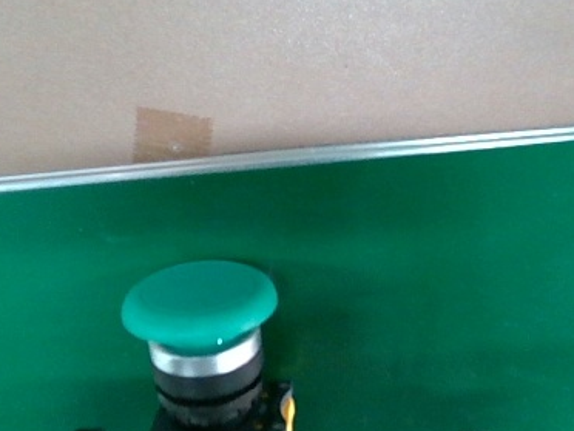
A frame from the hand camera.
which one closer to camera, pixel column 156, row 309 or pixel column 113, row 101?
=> pixel column 156, row 309
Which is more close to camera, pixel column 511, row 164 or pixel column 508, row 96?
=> pixel column 511, row 164
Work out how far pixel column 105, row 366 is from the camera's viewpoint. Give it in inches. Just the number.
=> 7.0
